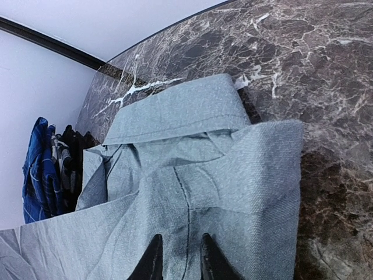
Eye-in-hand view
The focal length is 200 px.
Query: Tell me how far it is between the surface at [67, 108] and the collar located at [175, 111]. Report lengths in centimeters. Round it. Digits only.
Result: 54
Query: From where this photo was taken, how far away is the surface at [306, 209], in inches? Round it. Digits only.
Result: 3
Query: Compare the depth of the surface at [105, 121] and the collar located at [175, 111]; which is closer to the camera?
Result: collar located at [175, 111]
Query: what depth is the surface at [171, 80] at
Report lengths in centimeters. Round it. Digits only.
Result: 17
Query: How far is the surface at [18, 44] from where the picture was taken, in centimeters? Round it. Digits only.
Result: 40
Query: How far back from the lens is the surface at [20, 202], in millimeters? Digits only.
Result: 471
